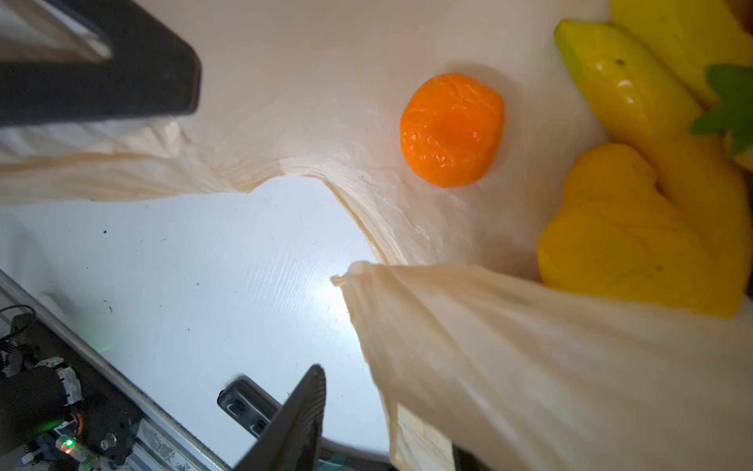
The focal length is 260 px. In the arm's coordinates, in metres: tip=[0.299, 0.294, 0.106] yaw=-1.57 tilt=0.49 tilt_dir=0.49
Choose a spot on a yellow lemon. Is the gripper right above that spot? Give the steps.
Yellow lemon: pixel (620, 232)
Where the gripper would land: (414, 303)
Offset right in the picture ≈ 0.094 m
Offset up in the picture ≈ 0.050 m
Picture right, in the arm's axes = (cos(yaw), sin(yaw)) = (cos(-1.57), sin(-1.57)) = (0.001, -1.000)
Picture up, in the arm's axes = (-sin(yaw), cos(yaw)) = (1.000, 0.001)
Move = offset right × picture right + offset up × picture up = 0.094 × (0.001, -1.000) + 0.050 × (1.000, 0.001) = (0.050, -0.094) m
New position = tip + move = (0.299, 0.294) + (0.050, -0.094) = (0.349, 0.200) m
Distance to move = √(0.050² + (-0.094)²) = 0.106 m
Lined up (within 0.02 m)? 0.106 ≥ 0.02, so no
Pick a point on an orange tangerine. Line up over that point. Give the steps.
Orange tangerine: pixel (452, 130)
Where the gripper would land: (414, 303)
Offset right in the picture ≈ 0.024 m
Offset up in the picture ≈ 0.100 m
Picture right, in the arm's axes = (cos(yaw), sin(yaw)) = (cos(-1.57), sin(-1.57)) = (0.001, -1.000)
Picture up, in the arm's axes = (-sin(yaw), cos(yaw)) = (1.000, 0.001)
Move = offset right × picture right + offset up × picture up = 0.024 × (0.001, -1.000) + 0.100 × (1.000, 0.001) = (0.100, -0.024) m
New position = tip + move = (0.299, 0.294) + (0.100, -0.024) = (0.399, 0.270) m
Distance to move = √(0.100² + (-0.024)²) = 0.103 m
Lined up before moving (within 0.02 m)? 0.103 ≥ 0.02, so no
